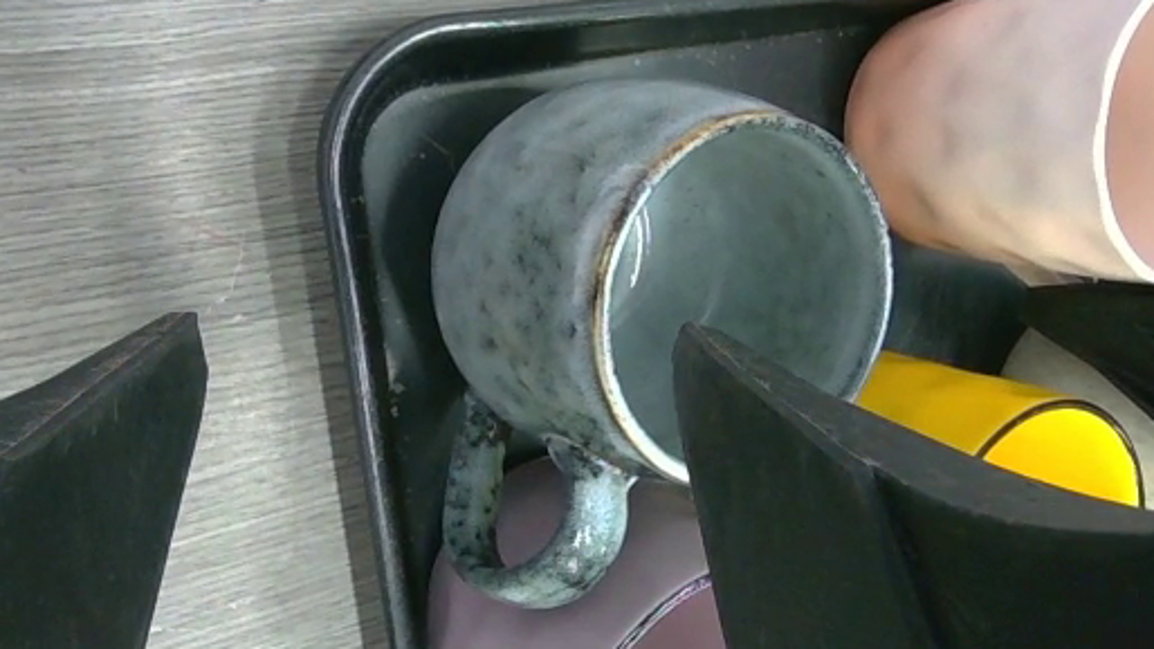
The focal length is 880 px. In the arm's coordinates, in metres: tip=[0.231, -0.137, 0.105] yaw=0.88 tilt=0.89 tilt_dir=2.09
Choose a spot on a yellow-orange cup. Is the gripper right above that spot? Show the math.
Yellow-orange cup: pixel (1045, 434)
Where the gripper would land: (302, 275)
Gap right in the image ≈ 0.175 m
Gap up in the image ≈ -0.038 m
Image right, in the arm's axes = (cos(yaw), sin(yaw)) = (cos(0.88), sin(0.88)) = (0.637, 0.771)
Image up, in the arm's axes = (-sin(yaw), cos(yaw)) = (-0.771, 0.637)
Move = gap right · image right + gap up · image up = 0.175 · (0.637, 0.771) + (-0.038) · (-0.771, 0.637) = (0.141, 0.111) m
Goal = tip + move = (0.231, -0.137) + (0.141, 0.111) = (0.372, -0.026) m
Length of the move = √(0.141² + 0.111²) = 0.179 m
Lined up (within 0.02 m)? 0.179 ≥ 0.02, so no
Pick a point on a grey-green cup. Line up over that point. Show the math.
Grey-green cup: pixel (625, 209)
Where the gripper would land: (302, 275)
Gap right in the image ≈ 0.039 m
Gap up in the image ≈ 0.020 m
Image right, in the arm's axes = (cos(yaw), sin(yaw)) = (cos(0.88), sin(0.88)) = (0.637, 0.771)
Image up, in the arm's axes = (-sin(yaw), cos(yaw)) = (-0.771, 0.637)
Move = gap right · image right + gap up · image up = 0.039 · (0.637, 0.771) + 0.020 · (-0.771, 0.637) = (0.009, 0.043) m
Goal = tip + move = (0.231, -0.137) + (0.009, 0.043) = (0.240, -0.094) m
Length of the move = √(0.009² + 0.043²) = 0.044 m
Lined up before the move (within 0.02 m)? 0.044 ≥ 0.02, so no
